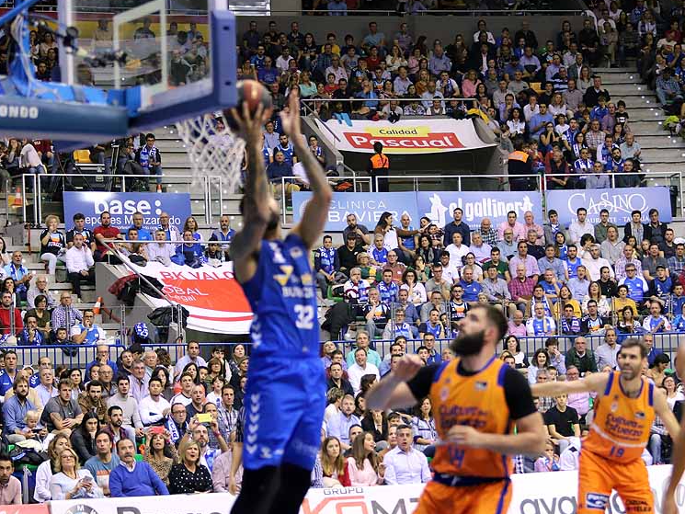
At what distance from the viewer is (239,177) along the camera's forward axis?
850 centimetres

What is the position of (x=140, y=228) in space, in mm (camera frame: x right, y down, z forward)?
(-3250, -457, 21745)

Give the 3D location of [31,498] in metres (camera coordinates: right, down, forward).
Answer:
(-3.51, 2.73, 15.26)

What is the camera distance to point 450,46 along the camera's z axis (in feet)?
100

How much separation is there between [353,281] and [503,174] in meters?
7.06

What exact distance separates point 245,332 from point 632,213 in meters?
8.47

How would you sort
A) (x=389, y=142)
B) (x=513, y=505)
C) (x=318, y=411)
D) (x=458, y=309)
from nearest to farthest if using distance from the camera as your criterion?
(x=318, y=411)
(x=513, y=505)
(x=458, y=309)
(x=389, y=142)

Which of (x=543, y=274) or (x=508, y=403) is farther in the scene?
(x=543, y=274)

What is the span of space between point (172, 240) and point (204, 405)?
16.7ft

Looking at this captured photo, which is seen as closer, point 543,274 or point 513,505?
point 513,505

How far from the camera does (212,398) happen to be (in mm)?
17045

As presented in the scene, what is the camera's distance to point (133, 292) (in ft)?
66.8

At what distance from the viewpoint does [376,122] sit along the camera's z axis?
27.6 metres

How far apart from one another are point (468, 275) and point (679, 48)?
39.8ft

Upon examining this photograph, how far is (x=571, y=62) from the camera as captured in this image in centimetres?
3033

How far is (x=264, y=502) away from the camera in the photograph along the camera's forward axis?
697cm

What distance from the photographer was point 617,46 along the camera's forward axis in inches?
1249

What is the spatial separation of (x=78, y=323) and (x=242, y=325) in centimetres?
239

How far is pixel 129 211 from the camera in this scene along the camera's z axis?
22.2 metres

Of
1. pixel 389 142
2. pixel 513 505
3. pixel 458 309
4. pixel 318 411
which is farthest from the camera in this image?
pixel 389 142

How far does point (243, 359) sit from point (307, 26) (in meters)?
14.7

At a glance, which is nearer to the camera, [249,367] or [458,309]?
[249,367]

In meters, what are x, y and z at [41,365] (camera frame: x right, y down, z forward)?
(-3.78, 1.36, 17.01)
